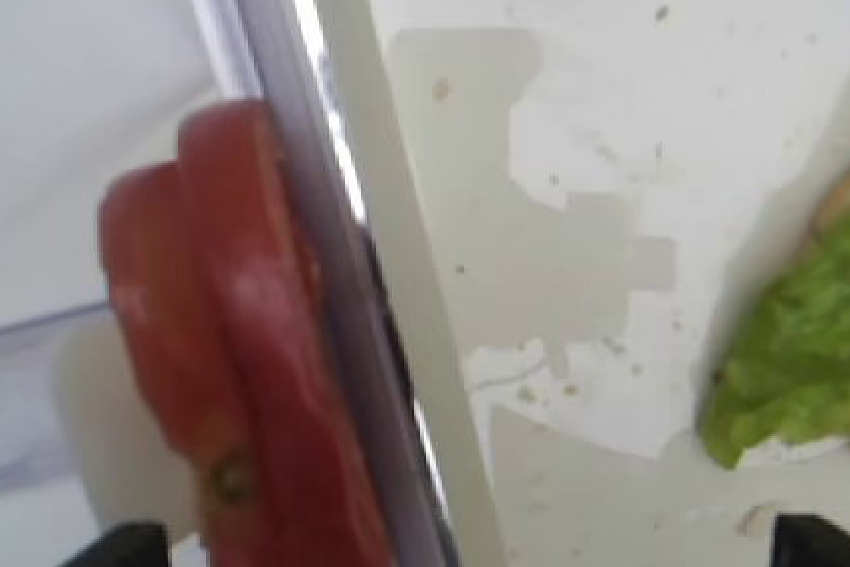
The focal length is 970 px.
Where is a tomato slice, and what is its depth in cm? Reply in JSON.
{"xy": [179, 351], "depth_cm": 14.5}
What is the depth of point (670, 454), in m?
0.21
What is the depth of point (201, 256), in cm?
14.0
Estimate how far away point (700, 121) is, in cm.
19.2
